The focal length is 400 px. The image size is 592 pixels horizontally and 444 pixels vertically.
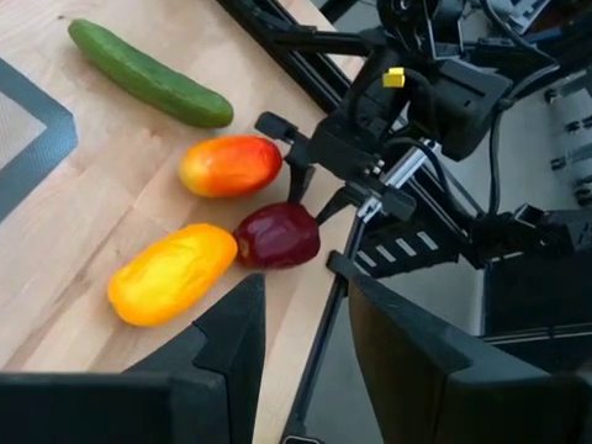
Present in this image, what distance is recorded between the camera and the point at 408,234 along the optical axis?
27.00 inches

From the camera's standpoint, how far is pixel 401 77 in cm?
35.2

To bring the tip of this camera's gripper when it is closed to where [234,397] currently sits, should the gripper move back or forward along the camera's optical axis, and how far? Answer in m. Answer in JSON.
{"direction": "back", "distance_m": 0.045}

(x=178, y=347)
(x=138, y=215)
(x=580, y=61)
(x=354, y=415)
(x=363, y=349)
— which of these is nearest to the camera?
(x=178, y=347)

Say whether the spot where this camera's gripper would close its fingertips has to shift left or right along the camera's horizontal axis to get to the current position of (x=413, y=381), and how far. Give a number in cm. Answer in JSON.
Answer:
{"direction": "right", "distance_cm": 1.7}

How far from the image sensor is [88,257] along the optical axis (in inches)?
11.93

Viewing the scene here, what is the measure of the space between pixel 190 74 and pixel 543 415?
1.484 ft

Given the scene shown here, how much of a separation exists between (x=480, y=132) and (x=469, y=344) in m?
0.32

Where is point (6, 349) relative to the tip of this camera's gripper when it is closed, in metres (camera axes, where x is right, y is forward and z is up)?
(-0.196, 0.141, -0.065)

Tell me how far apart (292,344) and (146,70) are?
0.30 meters

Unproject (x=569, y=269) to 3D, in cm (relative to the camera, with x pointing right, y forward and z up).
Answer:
(138.3, 210.5, -24.2)

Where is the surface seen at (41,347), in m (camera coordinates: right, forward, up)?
(-0.178, 0.264, -0.087)

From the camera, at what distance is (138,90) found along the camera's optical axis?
0.36m

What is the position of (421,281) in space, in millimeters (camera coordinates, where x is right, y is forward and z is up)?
(641, 2103, -310)

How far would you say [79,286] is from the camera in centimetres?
29.2

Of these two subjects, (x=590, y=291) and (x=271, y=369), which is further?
(x=590, y=291)

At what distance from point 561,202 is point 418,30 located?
174.54 inches

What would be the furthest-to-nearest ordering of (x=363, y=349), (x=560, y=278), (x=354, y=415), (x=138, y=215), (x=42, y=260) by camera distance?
(x=560, y=278) > (x=354, y=415) > (x=138, y=215) > (x=42, y=260) > (x=363, y=349)

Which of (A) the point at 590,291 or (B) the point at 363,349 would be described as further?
(A) the point at 590,291

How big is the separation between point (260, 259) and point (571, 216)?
1.620 feet

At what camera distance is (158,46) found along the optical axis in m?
0.42

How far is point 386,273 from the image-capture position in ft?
2.53

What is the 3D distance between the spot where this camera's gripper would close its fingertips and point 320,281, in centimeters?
35.5

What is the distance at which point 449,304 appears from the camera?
222.5cm

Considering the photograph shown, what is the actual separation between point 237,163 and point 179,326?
15.2 cm

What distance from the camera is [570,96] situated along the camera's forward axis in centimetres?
511.6

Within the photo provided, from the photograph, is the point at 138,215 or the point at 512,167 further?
the point at 512,167
